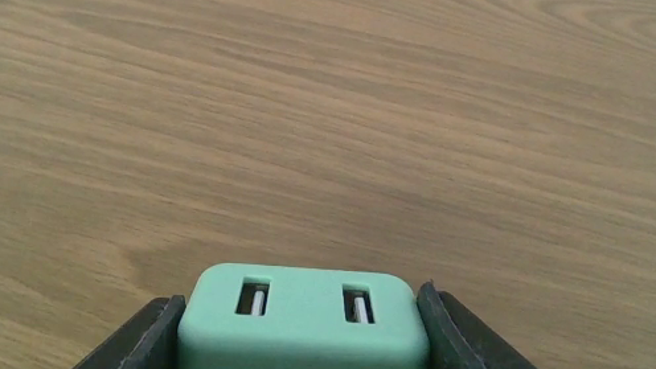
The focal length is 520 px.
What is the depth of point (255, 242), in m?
0.17
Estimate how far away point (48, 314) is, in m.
0.16
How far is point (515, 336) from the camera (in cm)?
15.8
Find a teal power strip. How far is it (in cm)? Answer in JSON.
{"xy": [303, 363], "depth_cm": 7.7}
